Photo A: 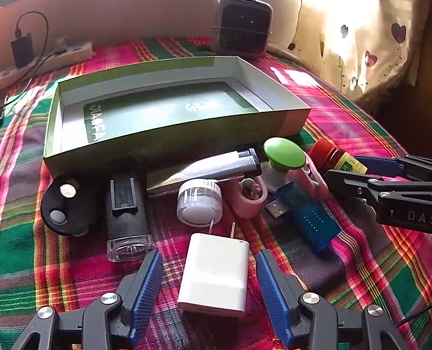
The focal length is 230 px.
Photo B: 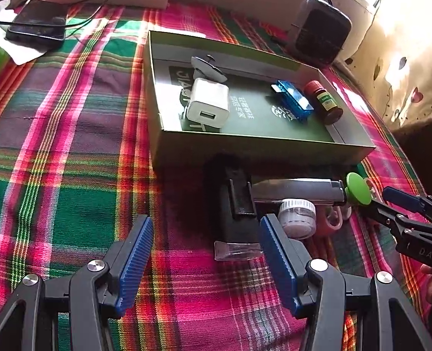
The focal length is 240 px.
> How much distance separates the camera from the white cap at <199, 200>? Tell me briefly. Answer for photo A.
Roughly 12.8cm.
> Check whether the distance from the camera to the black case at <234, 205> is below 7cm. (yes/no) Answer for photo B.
No.
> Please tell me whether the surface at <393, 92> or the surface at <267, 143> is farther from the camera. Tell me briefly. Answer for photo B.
The surface at <393, 92> is deeper.
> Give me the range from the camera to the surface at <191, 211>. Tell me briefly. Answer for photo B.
Roughly 14.9cm.
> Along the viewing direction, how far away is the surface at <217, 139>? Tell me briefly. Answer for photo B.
The camera is 14.5cm from the surface at <217, 139>.
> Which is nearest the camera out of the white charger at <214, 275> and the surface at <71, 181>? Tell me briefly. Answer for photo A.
That would be the white charger at <214, 275>.
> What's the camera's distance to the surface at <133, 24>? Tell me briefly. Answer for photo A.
Looks like 44.5cm.
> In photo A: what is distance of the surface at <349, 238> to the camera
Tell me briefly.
It's about 14.8cm away.
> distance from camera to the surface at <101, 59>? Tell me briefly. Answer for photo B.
It's 19.9cm away.
